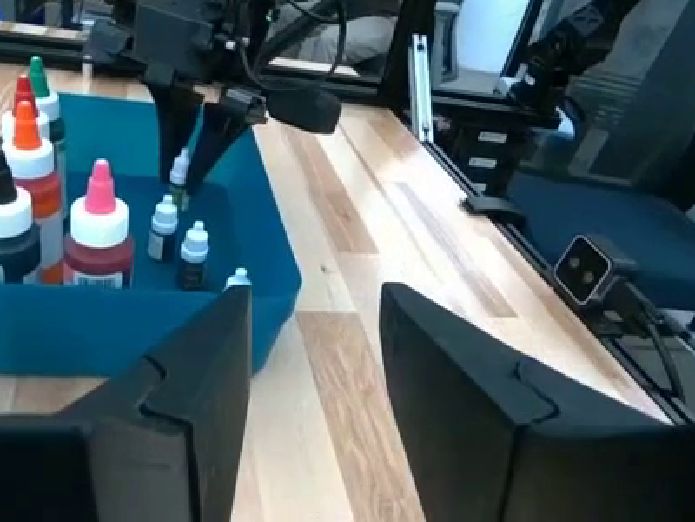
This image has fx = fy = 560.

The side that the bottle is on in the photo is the left.
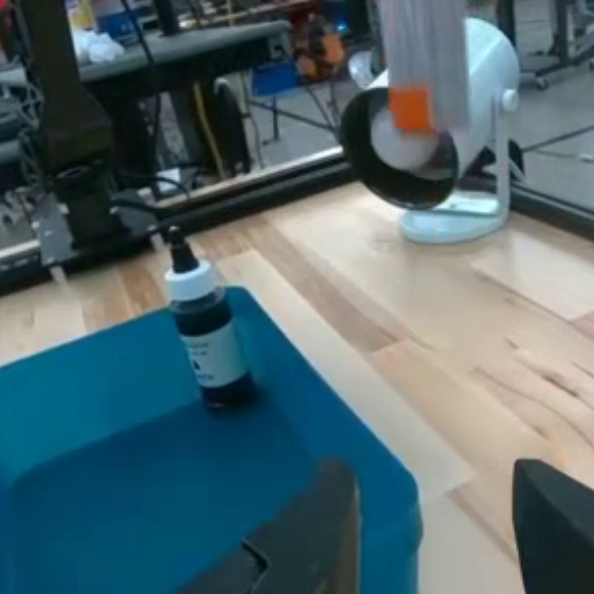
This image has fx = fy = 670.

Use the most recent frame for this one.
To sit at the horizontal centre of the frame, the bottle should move right.
